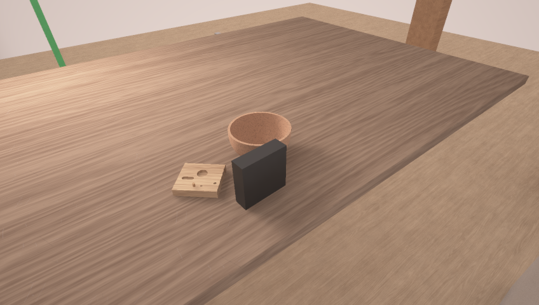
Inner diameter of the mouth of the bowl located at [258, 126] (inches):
4.8 inches
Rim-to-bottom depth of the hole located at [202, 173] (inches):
0.2 inches
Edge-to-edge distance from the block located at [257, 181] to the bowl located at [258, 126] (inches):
0.8 inches
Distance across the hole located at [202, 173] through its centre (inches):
0.8 inches
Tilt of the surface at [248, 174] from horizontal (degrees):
90°
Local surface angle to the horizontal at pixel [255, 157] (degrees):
1°
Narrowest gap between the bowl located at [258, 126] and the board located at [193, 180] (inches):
1.3 inches
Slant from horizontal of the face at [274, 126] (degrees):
75°
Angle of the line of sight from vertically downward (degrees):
53°
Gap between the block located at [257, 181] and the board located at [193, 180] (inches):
1.4 inches
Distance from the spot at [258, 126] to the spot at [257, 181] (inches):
7.9 inches
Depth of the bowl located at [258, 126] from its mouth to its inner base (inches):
2.5 inches
